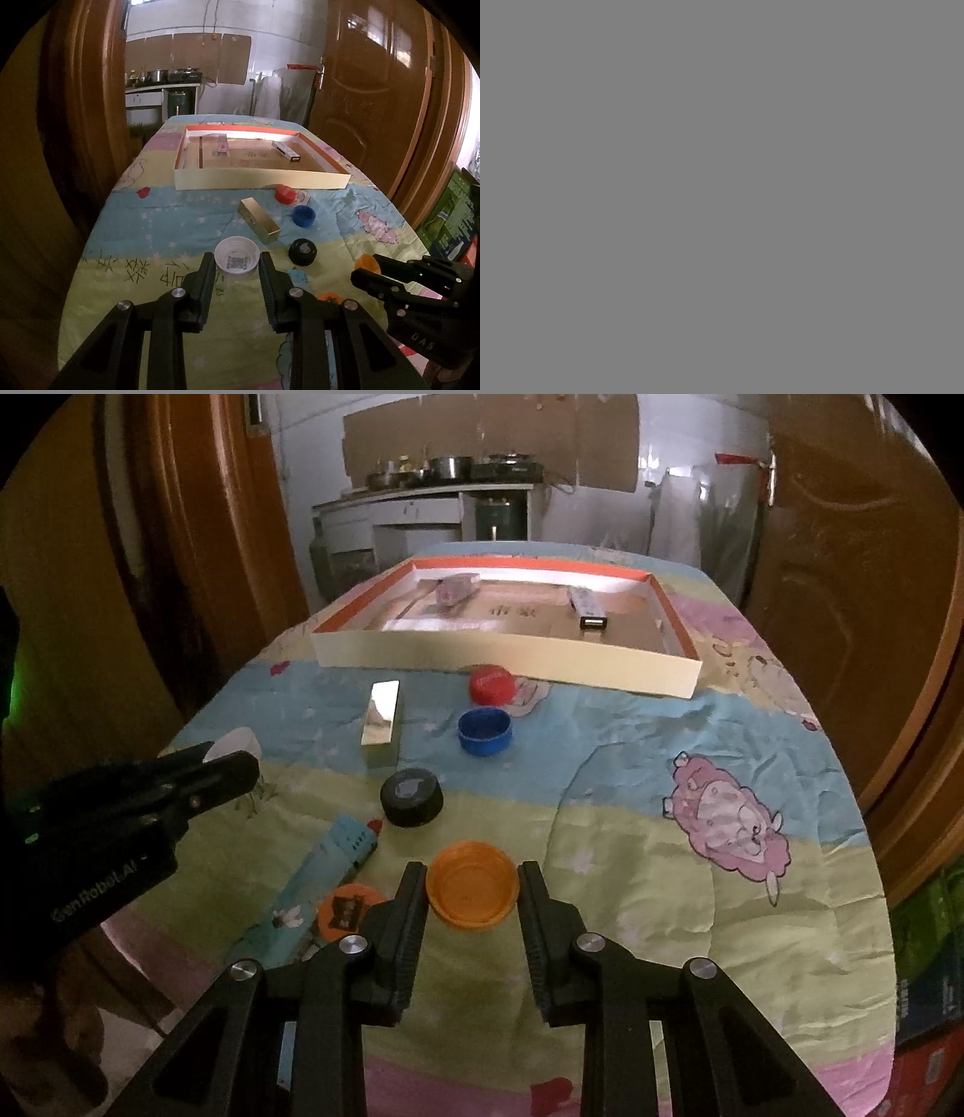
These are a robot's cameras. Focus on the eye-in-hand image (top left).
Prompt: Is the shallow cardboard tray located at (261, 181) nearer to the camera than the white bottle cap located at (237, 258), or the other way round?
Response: the white bottle cap

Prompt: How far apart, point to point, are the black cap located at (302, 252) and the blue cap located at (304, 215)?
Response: 6.6 cm

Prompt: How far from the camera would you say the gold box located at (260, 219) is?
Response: 20.2 cm

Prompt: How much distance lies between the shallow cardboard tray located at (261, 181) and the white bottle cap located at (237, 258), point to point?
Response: 16.6 cm

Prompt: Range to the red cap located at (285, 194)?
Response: 25.3 cm

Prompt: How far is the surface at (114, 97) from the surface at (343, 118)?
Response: 100.0 cm

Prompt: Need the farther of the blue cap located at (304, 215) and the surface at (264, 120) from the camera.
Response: the surface at (264, 120)

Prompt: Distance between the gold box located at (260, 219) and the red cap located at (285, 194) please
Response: 7.3 cm

